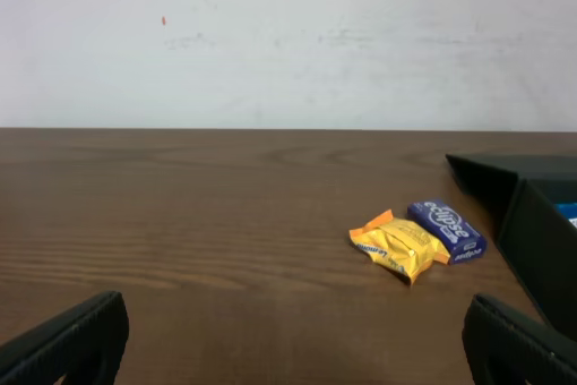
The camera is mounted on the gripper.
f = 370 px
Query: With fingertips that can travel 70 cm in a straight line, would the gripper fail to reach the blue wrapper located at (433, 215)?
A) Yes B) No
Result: B
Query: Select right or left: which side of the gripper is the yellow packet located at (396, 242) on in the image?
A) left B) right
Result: B
